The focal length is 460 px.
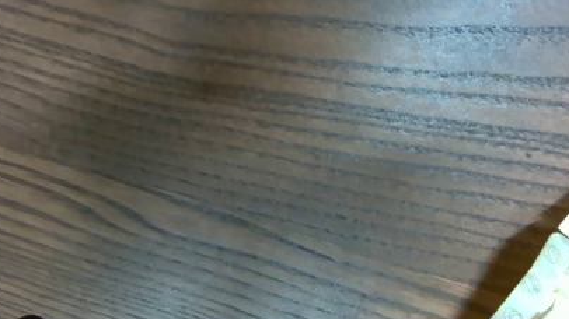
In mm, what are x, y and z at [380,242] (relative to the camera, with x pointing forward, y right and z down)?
(157, 33, 29)

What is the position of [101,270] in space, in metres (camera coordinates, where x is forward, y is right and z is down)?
(0.166, -0.069, 0.042)

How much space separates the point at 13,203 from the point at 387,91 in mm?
137

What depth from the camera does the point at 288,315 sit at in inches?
6.56

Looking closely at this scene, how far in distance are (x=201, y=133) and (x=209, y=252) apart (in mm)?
43

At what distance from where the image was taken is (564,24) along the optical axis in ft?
0.451

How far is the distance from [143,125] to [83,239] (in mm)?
50

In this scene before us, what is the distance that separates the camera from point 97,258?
16.5 centimetres

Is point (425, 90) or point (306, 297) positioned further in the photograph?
point (306, 297)

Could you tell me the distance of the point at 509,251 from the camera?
6.14 inches

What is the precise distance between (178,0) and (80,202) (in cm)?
7.8

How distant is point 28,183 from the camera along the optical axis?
0.159m

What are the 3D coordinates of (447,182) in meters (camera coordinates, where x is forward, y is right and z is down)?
(0.151, 0.054, 0.008)

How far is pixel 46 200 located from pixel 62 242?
1.7 cm

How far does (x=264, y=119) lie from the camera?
14.9 cm

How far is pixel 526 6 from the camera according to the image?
137 mm

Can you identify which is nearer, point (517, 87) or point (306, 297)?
point (517, 87)

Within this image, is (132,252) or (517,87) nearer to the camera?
(517,87)

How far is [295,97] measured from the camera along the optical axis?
147 millimetres

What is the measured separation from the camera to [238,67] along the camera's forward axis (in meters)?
0.145

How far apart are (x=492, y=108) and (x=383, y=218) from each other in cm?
4.9
